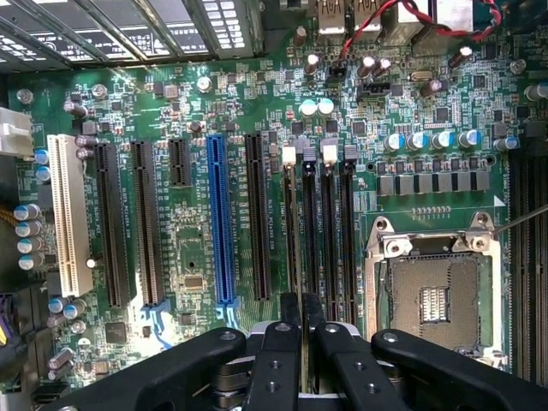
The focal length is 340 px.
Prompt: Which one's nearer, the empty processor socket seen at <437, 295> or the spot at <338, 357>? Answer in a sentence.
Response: That would be the spot at <338, 357>.

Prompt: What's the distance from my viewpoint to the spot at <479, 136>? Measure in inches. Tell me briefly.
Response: Looks like 7.0 in.

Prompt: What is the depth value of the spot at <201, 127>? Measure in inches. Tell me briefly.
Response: Depth: 7.4 in.

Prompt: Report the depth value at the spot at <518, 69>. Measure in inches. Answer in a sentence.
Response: The spot at <518, 69> sits about 7.2 in away.

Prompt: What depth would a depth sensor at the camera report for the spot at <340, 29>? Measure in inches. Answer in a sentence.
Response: I'd say 6.6 in.

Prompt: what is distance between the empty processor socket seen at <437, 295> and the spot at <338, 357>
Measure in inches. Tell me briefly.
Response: Approximately 4.9 in.

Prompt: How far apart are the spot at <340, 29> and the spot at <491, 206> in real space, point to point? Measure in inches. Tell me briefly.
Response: Around 5.0 in, point to point.

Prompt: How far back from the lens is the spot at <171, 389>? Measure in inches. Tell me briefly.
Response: 3.3 in, roughly.

